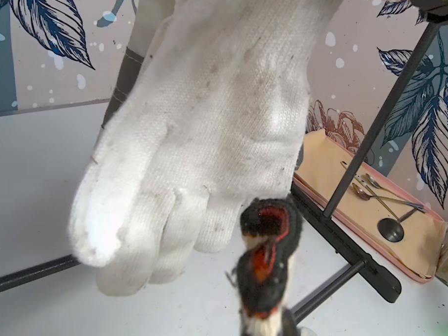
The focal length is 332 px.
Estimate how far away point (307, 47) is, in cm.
17.0
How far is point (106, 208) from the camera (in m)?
0.163
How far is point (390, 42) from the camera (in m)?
0.772
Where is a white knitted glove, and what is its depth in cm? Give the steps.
Location: (217, 93)
Endpoints: (138, 73), (304, 131)
Size in pixels = √((304 - 138)² + (131 - 73)²) = 176 px
Physical size ≈ 9.4 cm
Depth = focal length · physical size / size in pixels = 332 · 9.4 / 176 = 17.7 cm
